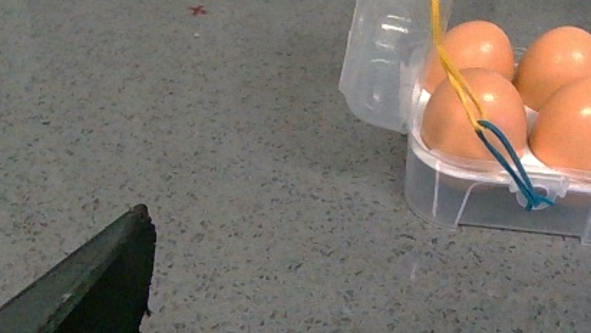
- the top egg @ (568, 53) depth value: 9.9 in
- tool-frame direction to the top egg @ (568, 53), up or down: Down
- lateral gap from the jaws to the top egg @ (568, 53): Right: 3.7 in
